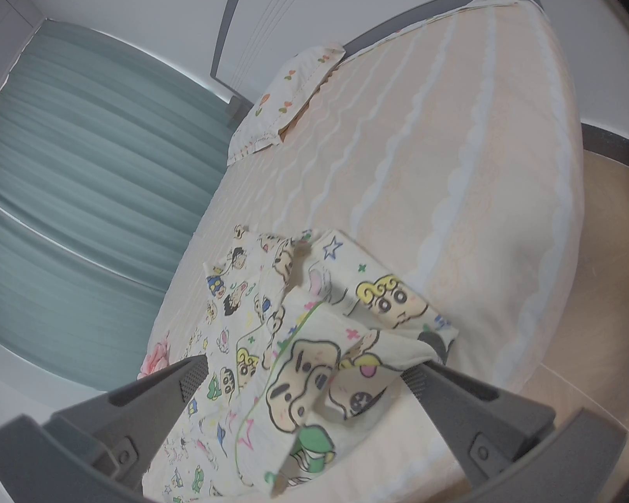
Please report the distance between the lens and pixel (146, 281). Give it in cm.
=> 136.1 cm.
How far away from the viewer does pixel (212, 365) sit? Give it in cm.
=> 26.7 cm.
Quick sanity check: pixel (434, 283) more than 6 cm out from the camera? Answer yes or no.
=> Yes.
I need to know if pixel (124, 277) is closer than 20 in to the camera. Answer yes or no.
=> No.
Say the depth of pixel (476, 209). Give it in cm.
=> 11.2 cm.
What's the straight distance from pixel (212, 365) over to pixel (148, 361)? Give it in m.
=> 0.460 m.
